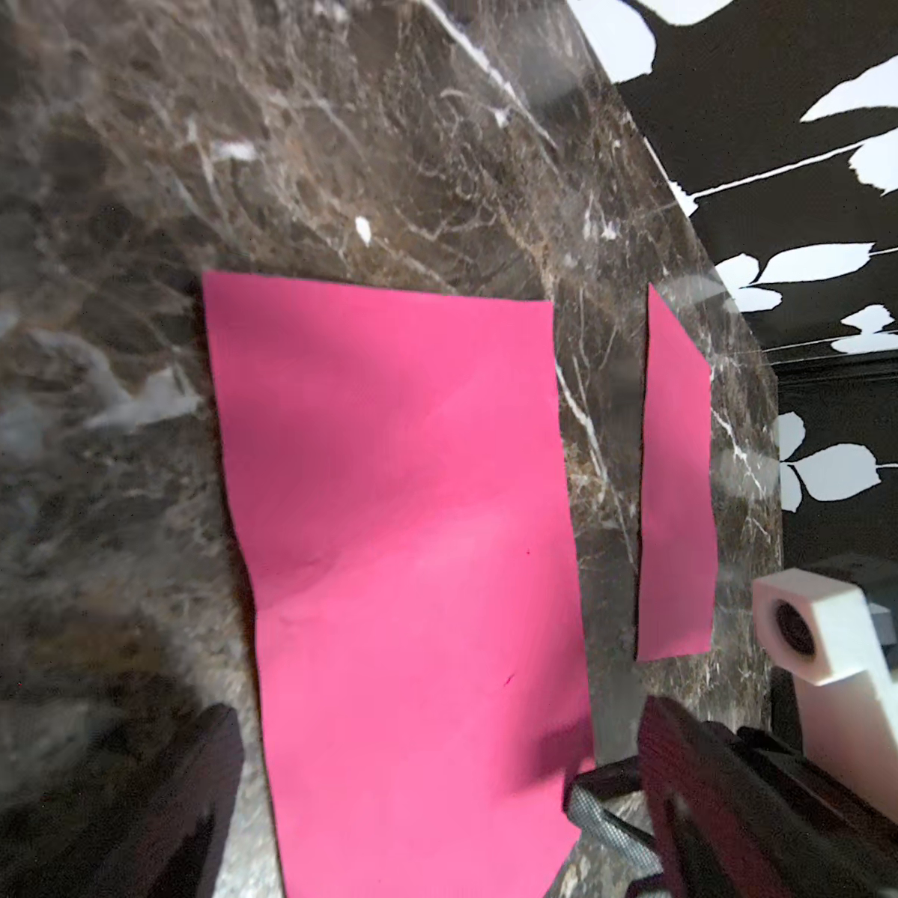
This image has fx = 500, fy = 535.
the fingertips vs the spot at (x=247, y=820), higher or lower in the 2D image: higher
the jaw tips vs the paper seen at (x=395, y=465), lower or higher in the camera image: lower
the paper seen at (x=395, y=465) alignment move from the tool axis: 1.1 centimeters to the left; 1.6 centimeters up
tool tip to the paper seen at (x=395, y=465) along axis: 6.2 centimeters
